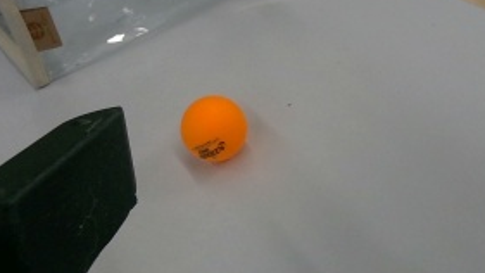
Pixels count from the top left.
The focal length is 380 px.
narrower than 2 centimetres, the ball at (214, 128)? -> no
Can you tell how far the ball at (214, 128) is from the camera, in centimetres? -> 21.2
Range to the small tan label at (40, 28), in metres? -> 0.269
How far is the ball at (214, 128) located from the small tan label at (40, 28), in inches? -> 6.5
